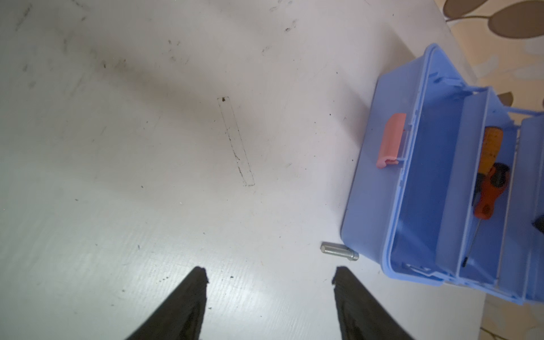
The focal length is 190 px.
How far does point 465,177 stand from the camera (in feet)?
0.768

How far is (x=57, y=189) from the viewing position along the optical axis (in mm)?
138

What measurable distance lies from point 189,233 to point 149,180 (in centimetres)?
5.7

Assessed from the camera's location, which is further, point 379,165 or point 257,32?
point 379,165

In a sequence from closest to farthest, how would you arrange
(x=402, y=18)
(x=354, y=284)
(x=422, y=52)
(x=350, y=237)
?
(x=354, y=284), (x=350, y=237), (x=402, y=18), (x=422, y=52)

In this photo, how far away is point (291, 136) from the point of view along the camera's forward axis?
227 millimetres

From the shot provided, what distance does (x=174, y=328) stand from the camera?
0.065m

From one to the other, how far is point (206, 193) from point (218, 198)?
1.2 centimetres

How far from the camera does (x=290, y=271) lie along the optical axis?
23.1 cm

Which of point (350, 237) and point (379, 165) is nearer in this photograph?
point (379, 165)

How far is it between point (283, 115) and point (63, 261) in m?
0.224

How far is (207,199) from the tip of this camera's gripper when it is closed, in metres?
0.113

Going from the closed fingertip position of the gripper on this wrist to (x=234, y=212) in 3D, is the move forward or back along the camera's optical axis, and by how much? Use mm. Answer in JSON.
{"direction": "forward", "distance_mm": 104}

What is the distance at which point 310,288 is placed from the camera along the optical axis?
24.6cm

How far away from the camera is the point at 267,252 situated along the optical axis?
0.711ft

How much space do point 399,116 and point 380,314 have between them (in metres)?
0.194

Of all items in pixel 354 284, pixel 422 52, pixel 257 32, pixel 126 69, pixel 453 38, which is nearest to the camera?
pixel 354 284

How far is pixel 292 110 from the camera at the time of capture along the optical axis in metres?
0.226

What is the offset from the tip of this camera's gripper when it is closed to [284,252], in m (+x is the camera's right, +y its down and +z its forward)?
(0.016, 0.042, 0.133)

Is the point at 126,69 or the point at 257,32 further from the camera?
the point at 257,32

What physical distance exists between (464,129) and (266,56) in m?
0.276

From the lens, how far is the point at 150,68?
0.530 ft

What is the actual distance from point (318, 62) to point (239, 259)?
239 mm

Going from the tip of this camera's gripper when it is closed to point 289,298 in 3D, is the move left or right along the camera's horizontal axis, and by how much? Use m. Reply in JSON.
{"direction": "right", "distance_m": 0.023}

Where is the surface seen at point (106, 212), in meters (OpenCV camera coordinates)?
(-0.132, 0.032, 0.151)

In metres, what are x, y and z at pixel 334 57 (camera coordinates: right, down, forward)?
(0.084, -0.141, 0.253)

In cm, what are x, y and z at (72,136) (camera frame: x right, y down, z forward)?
(-14.8, -2.4, 14.1)
